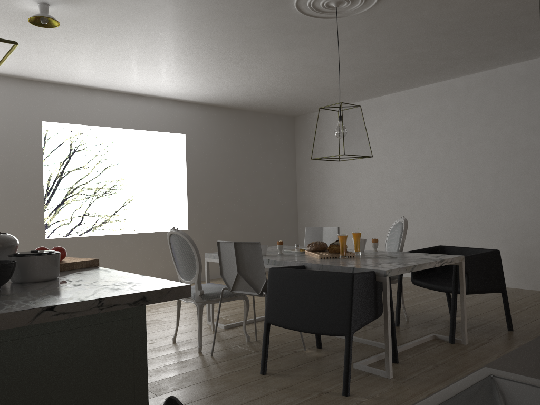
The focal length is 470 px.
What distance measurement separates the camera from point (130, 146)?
607 cm

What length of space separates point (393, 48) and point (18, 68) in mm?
3592

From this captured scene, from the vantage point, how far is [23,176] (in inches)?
192

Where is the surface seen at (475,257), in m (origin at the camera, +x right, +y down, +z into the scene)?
(1.41, 0.38, 3.20)

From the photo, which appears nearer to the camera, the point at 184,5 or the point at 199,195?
the point at 184,5

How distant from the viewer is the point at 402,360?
279cm

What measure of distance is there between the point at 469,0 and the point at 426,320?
7.95ft

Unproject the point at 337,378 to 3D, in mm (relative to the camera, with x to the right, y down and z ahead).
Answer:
(364, 956, 2533)

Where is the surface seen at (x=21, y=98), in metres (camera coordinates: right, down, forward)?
(-2.59, -1.08, 4.88)

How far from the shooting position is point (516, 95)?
4.92 m

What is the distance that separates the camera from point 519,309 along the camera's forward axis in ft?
13.1

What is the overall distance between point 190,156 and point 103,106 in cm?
126

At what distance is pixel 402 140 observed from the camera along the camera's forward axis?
19.6 ft

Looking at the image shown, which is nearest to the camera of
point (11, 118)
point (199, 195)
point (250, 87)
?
point (11, 118)

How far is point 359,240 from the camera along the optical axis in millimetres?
3348

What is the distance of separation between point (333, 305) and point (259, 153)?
186 inches

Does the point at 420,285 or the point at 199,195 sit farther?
the point at 199,195

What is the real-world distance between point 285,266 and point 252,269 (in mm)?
340

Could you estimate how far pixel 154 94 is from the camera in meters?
5.70

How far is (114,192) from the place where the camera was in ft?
19.4

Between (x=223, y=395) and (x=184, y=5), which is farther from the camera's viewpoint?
(x=184, y=5)

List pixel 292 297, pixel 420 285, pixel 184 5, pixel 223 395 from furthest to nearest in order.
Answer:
pixel 420 285 → pixel 184 5 → pixel 292 297 → pixel 223 395

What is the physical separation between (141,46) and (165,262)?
2811 mm
